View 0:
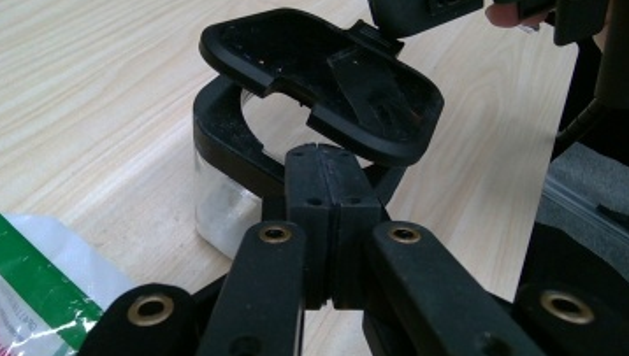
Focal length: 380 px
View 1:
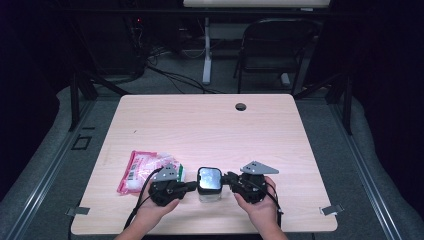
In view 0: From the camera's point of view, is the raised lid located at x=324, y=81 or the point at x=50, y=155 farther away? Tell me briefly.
The point at x=50, y=155, by depth.
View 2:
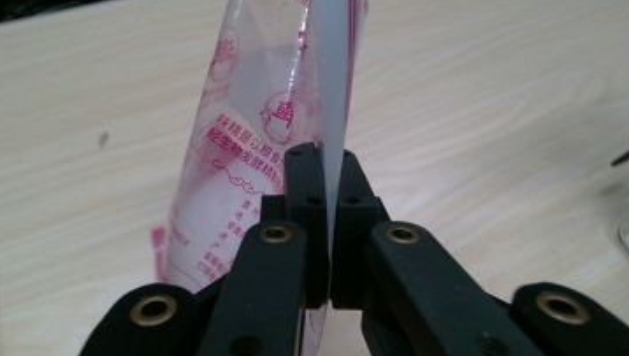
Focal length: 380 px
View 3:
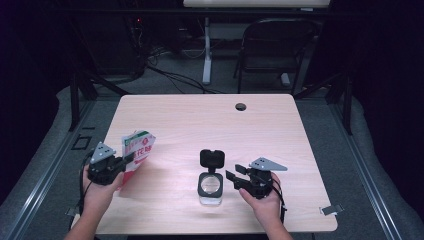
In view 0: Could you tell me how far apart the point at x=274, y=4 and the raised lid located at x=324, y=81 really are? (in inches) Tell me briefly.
Around 8.7 inches.
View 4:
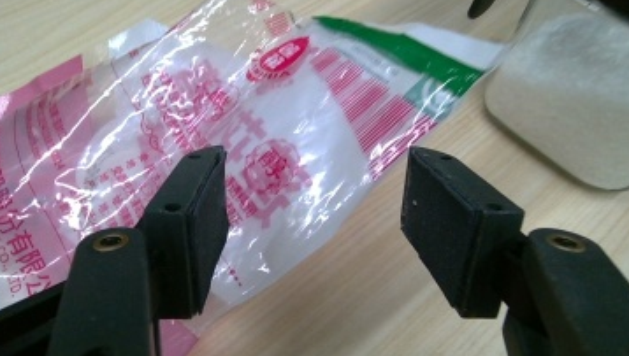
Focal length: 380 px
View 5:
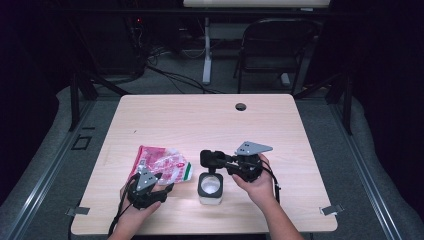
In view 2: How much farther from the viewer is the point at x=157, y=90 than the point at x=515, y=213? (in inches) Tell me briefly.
by 2.2 inches
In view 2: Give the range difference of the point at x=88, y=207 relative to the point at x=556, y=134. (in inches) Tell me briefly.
Estimated -2.7 inches.
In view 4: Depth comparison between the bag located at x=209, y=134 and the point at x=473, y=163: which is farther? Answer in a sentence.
The point at x=473, y=163 is the farther one.
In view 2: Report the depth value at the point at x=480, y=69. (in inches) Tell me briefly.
14.3 inches, roughly.
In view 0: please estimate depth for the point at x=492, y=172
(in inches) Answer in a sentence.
It's roughly 10.5 inches from the lens.
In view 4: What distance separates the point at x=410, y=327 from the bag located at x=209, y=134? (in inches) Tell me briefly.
Straight line: 4.0 inches.
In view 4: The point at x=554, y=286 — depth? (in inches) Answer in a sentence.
The point at x=554, y=286 sits about 2.4 inches away.
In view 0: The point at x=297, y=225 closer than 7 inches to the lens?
yep
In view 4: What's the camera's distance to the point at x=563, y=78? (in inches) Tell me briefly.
About 5.7 inches.
